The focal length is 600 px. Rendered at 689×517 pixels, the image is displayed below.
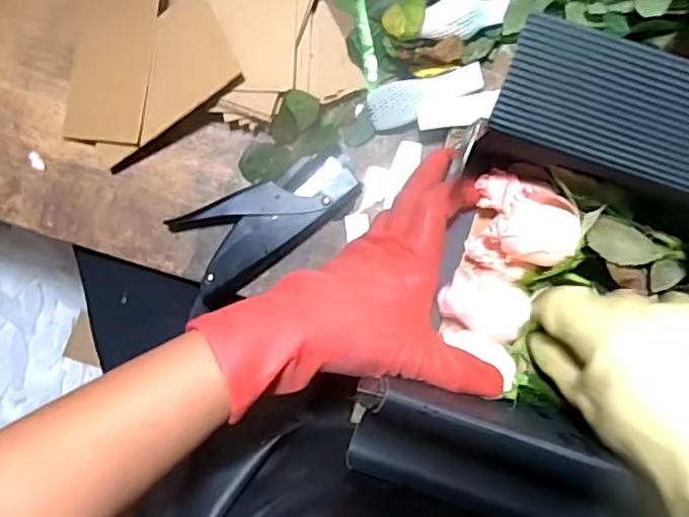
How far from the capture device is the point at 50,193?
0.484 metres

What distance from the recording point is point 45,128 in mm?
479

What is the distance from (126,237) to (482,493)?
0.332m

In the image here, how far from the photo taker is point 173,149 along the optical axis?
480 mm

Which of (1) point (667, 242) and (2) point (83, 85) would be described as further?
(2) point (83, 85)

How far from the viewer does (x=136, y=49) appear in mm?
453

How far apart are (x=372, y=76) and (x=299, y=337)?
0.248m

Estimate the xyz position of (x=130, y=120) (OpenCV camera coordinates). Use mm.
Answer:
(-163, -105, 453)

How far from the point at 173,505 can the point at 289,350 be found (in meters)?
0.198

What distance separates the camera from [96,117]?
46.5 cm

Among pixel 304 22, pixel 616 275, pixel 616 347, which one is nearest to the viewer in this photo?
pixel 616 347

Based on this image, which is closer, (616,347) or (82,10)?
(616,347)

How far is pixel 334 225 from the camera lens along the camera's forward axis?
18.93 inches

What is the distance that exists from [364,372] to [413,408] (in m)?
0.036

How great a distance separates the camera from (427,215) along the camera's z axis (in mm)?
356

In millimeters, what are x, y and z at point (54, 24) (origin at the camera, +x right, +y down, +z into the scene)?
(-231, -186, 474)

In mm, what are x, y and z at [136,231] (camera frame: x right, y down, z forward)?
(-169, -22, 483)

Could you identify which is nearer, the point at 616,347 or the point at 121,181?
the point at 616,347

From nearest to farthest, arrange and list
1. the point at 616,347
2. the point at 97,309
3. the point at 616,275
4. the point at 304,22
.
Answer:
the point at 616,347
the point at 616,275
the point at 304,22
the point at 97,309

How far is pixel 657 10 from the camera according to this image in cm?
42.5

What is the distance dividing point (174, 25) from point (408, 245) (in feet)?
0.831

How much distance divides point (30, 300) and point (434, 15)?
785 millimetres

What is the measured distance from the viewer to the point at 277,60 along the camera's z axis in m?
0.441
